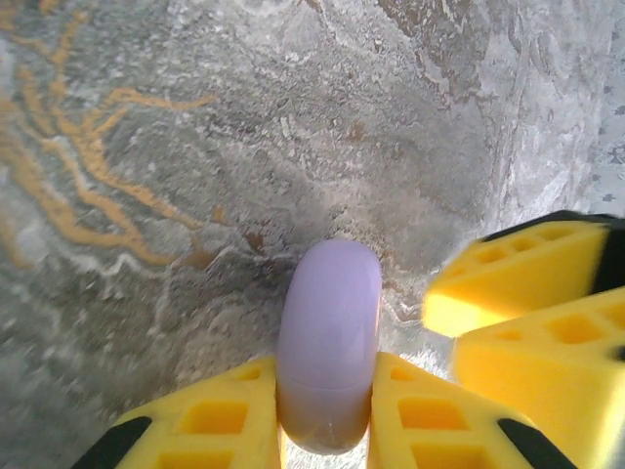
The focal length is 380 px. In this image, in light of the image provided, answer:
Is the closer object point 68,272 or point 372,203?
point 68,272

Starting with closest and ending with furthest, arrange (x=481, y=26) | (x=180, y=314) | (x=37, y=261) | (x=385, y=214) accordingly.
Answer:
(x=37, y=261) < (x=180, y=314) < (x=385, y=214) < (x=481, y=26)

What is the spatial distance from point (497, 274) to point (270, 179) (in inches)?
3.23

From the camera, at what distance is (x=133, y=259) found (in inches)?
2.91

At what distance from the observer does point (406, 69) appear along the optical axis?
0.134 meters

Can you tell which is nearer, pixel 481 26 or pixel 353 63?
pixel 353 63

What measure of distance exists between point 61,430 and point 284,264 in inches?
2.31

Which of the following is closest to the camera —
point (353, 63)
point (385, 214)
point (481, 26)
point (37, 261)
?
point (37, 261)

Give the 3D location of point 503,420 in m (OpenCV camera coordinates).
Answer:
(0.030, 0.030, 0.061)

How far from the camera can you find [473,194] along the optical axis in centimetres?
19.5

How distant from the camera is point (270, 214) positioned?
0.322 feet

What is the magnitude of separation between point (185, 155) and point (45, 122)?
2.4 centimetres

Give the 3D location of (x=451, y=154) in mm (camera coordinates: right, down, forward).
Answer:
(60, -36, 170)

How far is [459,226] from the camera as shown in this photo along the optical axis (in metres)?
0.188

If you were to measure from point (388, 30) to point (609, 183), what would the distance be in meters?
0.550

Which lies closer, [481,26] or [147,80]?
[147,80]

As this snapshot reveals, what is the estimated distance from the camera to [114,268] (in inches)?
2.83

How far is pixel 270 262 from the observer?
100mm

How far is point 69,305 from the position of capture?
6.7cm

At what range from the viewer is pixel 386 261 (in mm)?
143

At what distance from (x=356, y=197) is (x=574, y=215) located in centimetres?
8.6

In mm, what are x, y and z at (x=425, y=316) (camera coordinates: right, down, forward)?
(38, 29, 135)
